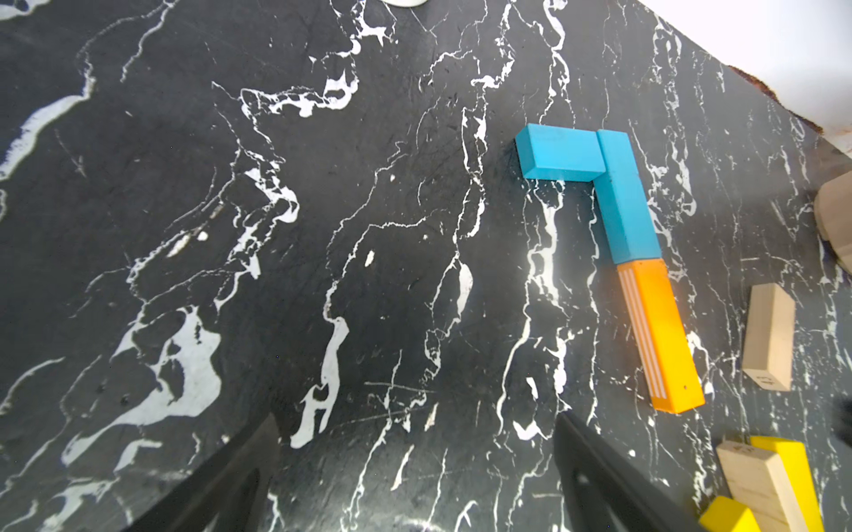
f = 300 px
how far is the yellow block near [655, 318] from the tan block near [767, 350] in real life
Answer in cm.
Roughly 11.1 cm in a straight line.
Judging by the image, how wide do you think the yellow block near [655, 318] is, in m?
roughly 0.031 m
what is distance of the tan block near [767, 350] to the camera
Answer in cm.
Roughly 21.6 cm.
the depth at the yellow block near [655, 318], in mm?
The depth is 188 mm.
